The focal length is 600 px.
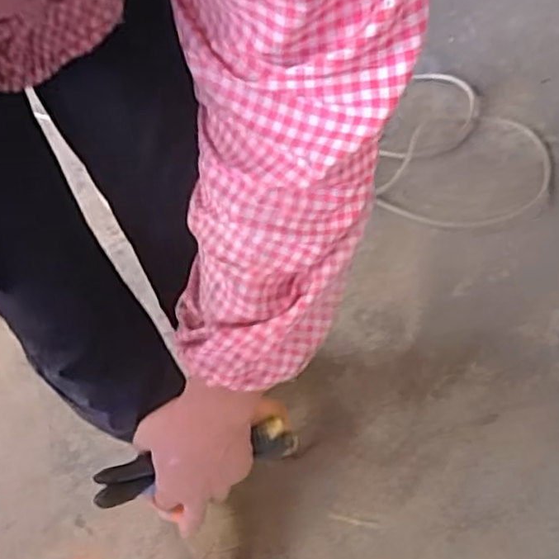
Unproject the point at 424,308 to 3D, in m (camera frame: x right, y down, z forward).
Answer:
(0.271, 0.058, 1.084)

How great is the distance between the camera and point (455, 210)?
1.234 m

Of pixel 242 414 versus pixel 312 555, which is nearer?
pixel 242 414

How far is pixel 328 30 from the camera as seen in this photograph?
30.6cm

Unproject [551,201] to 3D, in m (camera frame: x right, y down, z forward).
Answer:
(0.551, -0.151, 1.192)

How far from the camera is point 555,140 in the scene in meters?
1.316

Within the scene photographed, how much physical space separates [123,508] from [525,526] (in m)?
0.608

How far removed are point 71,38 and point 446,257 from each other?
0.796m

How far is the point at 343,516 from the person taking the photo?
83.3 centimetres

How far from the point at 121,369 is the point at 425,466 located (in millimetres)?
466

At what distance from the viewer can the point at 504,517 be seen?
77.2 cm

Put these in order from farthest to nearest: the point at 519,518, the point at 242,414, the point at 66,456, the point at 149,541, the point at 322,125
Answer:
the point at 66,456 → the point at 149,541 → the point at 519,518 → the point at 242,414 → the point at 322,125

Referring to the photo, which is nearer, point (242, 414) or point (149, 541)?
point (242, 414)

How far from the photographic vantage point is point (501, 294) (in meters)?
1.071

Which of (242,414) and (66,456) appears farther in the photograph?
(66,456)

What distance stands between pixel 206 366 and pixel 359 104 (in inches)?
7.54

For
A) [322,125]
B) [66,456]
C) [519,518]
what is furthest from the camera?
[66,456]

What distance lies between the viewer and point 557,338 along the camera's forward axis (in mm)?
981

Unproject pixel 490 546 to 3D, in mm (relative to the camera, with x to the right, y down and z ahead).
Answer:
(295, 373, 752)

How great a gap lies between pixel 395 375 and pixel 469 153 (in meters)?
0.609

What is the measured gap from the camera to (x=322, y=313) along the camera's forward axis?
0.427 meters

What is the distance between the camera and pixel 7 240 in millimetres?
567

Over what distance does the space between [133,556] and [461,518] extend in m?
0.490
